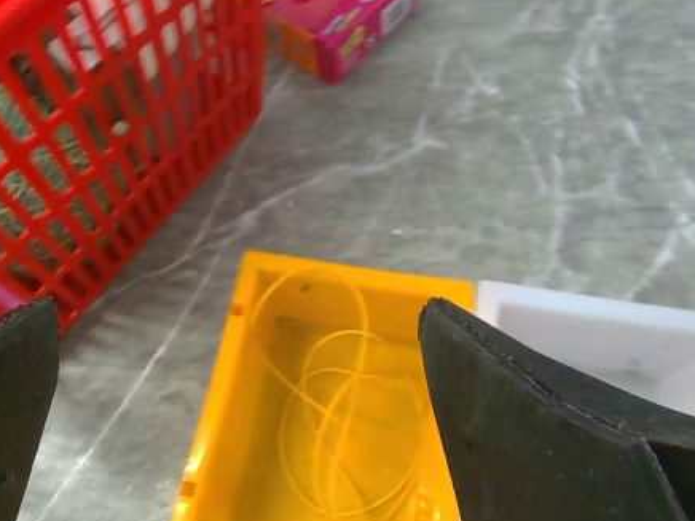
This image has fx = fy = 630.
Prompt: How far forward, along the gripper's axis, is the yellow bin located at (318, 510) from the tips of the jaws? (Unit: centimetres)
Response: 2 cm

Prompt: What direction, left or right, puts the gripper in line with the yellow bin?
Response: Right

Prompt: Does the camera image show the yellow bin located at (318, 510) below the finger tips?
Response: Yes

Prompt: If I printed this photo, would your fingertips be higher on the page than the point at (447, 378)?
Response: Yes

